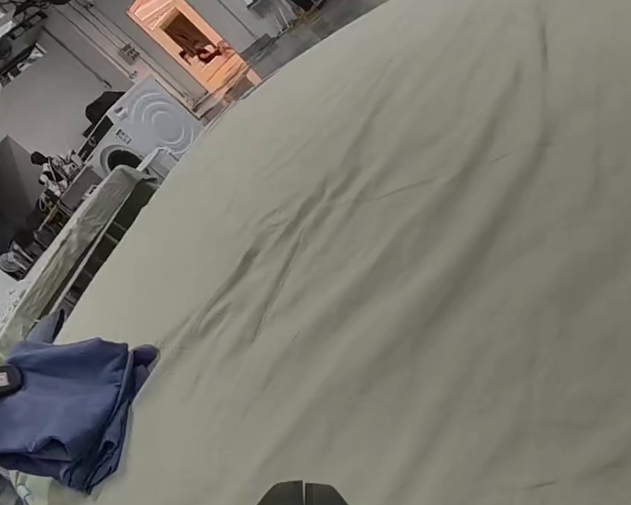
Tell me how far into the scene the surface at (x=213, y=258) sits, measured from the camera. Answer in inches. The depth is 19.3 in.
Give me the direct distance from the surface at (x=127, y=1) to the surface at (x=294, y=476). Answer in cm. 866.6 cm
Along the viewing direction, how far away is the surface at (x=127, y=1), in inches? Around 258.1 in.
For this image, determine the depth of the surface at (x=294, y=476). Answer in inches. 8.0 in or so.
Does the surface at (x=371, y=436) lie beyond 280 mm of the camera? No
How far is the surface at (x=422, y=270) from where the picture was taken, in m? Close to 0.252 m.
